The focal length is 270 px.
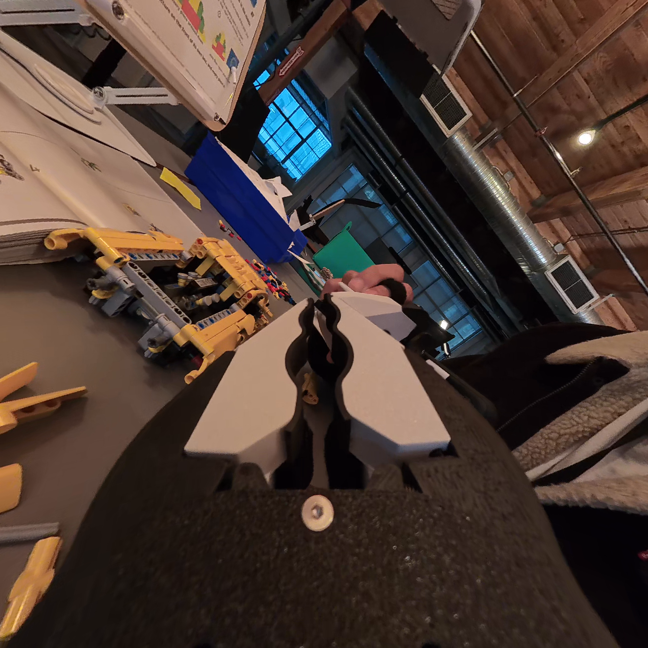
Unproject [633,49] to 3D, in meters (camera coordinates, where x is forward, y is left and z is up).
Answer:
(2.020, -2.303, 2.037)

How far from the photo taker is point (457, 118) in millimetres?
3046

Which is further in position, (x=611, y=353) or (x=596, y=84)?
(x=596, y=84)

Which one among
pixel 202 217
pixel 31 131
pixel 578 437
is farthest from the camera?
pixel 202 217

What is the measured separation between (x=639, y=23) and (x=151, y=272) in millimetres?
3544

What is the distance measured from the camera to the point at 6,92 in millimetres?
226

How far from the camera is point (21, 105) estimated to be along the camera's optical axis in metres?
0.24

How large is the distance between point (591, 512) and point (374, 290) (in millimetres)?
243

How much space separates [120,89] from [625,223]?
4488 mm

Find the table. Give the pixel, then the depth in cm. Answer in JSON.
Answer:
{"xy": [52, 332], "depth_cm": 15.4}

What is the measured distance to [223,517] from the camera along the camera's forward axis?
0.05 metres

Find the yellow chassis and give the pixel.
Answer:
(175,291)

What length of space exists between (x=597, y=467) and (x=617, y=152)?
12.772 feet

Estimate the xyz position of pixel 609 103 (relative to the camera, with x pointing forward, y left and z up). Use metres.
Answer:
(2.378, -2.493, 1.929)

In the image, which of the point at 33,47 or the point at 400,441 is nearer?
the point at 400,441

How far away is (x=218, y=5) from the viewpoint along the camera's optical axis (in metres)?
0.38

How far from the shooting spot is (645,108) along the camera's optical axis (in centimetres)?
220.5

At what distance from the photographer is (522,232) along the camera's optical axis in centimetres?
332.5

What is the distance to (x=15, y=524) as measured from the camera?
9.9 centimetres
